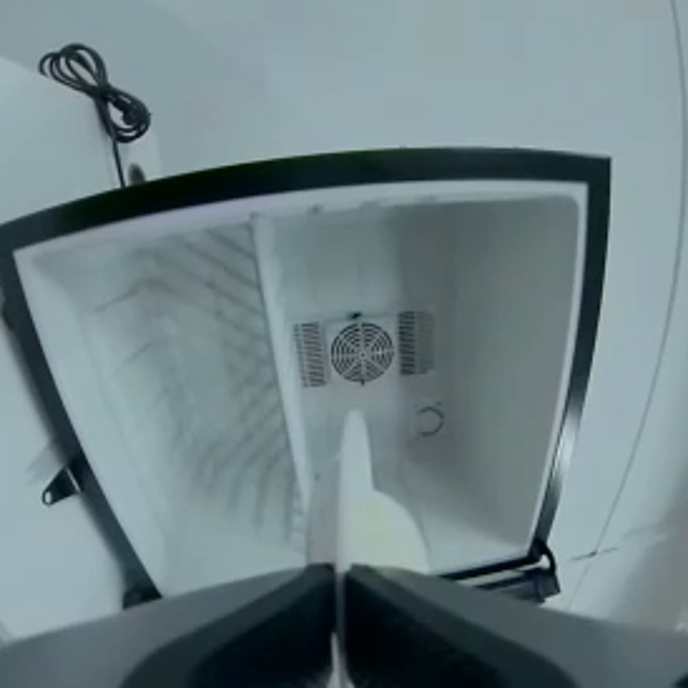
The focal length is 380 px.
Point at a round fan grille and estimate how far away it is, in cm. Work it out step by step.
Pixel: (362, 352)
Edges: (338, 374), (383, 329)
Size in pixels = sqrt((383 - 338)^2 + (374 - 329)^2) = 64 px
Actual size: about 7.9 cm
Distance from the camera = focal length * actual size / size in pixels = 380 * 7.9 / 64 = 46.9 cm
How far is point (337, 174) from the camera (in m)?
0.21
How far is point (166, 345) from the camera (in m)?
0.44
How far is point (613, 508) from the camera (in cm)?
136.1
